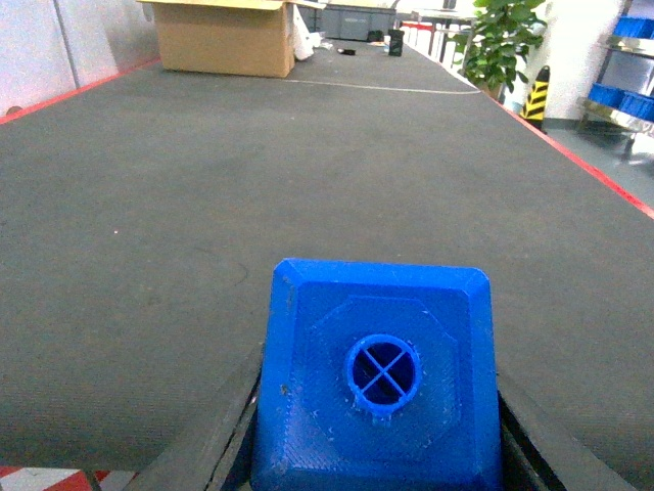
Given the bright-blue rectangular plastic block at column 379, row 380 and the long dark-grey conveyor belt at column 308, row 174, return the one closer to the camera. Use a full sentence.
Looking at the bright-blue rectangular plastic block at column 379, row 380 and the long dark-grey conveyor belt at column 308, row 174, the camera sits closer to the bright-blue rectangular plastic block.

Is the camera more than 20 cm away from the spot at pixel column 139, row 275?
Yep.

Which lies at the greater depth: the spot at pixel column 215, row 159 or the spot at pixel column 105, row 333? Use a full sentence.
In this photo, of the spot at pixel column 215, row 159 and the spot at pixel column 105, row 333, the more distant one is the spot at pixel column 215, row 159.

